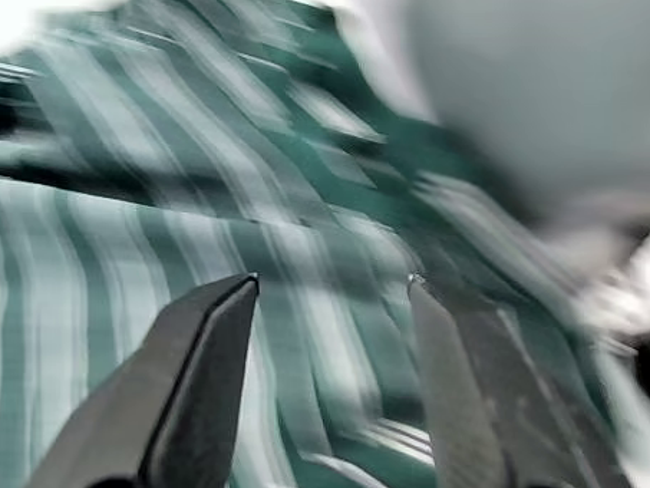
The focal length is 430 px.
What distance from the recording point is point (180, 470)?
62mm

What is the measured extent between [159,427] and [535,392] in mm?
52

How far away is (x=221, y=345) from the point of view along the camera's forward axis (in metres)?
0.078

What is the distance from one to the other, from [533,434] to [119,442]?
0.054m

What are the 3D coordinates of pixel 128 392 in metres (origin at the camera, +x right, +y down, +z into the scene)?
(-0.029, 0.022, 0.063)

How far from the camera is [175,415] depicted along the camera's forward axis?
60mm

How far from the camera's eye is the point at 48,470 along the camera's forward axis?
5.6 cm

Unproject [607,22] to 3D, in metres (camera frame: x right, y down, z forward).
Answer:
(0.124, -0.098, 0.193)

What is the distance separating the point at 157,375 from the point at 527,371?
0.055 meters

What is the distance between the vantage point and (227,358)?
0.081 meters

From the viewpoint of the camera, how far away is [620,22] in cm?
18.9

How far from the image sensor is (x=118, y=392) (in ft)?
0.207

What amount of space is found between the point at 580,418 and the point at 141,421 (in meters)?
0.059

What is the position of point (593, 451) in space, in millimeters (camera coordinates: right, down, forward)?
(34, 27, 57)

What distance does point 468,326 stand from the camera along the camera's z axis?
7.2cm

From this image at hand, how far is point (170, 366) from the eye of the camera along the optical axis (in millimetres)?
66
